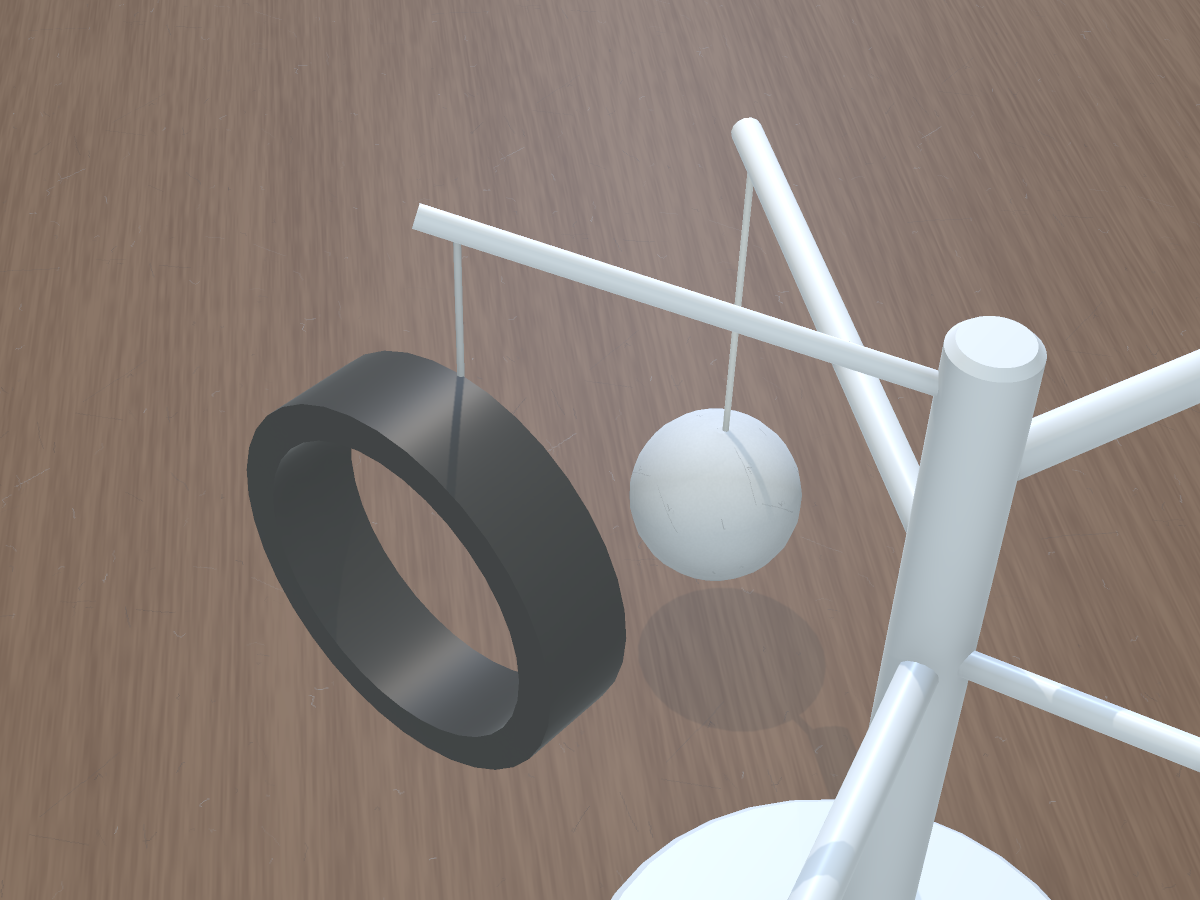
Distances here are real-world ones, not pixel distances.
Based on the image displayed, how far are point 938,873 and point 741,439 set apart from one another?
0.147 meters

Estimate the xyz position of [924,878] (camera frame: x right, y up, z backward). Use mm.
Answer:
(99, -130, -577)

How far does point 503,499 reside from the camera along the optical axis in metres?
0.379

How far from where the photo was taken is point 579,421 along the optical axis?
748 mm

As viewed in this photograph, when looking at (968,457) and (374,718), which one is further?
(374,718)

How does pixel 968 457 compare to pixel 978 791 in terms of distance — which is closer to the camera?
pixel 968 457

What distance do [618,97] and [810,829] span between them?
446 millimetres

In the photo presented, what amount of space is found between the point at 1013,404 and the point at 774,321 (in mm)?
50

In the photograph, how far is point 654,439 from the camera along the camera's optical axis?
619 mm

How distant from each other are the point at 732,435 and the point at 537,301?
0.217 metres

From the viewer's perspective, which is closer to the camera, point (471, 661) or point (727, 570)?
point (471, 661)

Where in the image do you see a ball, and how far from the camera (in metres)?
(715,495), 0.598 metres

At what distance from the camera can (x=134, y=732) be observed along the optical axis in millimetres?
628

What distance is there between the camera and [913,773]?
0.450m

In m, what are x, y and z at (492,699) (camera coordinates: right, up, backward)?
(-0.025, -0.057, -0.435)

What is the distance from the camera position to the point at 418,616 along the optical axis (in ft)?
1.493

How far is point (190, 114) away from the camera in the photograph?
0.902 meters

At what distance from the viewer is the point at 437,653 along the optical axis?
1.476 ft
